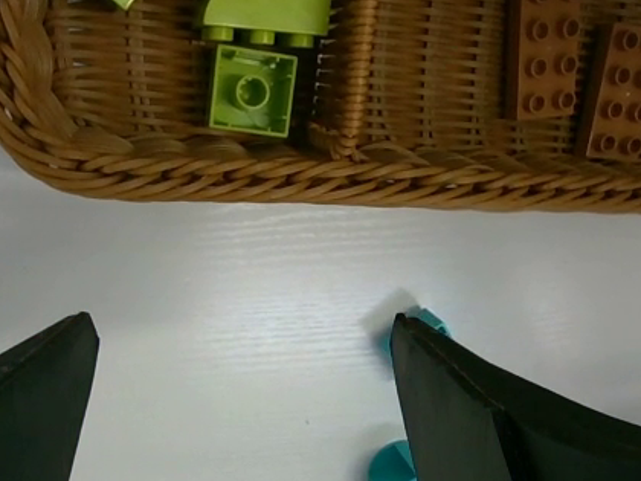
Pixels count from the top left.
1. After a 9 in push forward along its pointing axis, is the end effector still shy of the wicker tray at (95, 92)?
nope
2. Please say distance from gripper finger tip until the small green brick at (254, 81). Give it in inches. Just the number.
4.9
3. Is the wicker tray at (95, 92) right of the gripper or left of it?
left
